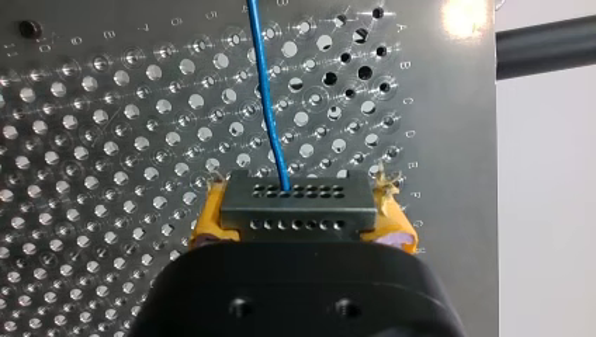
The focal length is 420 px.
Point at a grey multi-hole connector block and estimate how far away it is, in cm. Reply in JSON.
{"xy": [324, 211], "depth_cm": 11.6}
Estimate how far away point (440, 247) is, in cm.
28.1
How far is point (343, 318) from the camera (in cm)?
7.1
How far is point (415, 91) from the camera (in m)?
0.248
